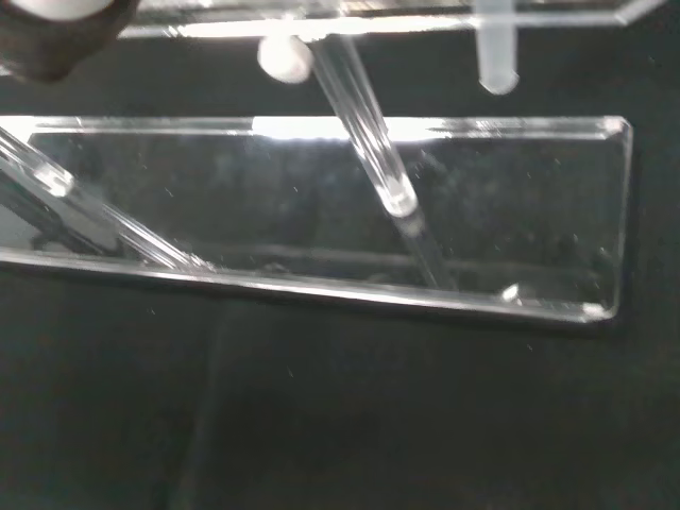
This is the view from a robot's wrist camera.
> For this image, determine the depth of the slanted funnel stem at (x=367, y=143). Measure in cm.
Depth: 24.6 cm.
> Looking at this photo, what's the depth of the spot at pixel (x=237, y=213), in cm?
About 33.8 cm from the camera.
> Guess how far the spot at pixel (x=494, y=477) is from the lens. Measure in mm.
Roughly 252 mm.
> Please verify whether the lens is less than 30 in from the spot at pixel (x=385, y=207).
yes
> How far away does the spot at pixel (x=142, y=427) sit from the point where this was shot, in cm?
I'd estimate 30.7 cm.
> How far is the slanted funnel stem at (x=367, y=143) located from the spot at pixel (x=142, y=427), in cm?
It's about 17.2 cm.
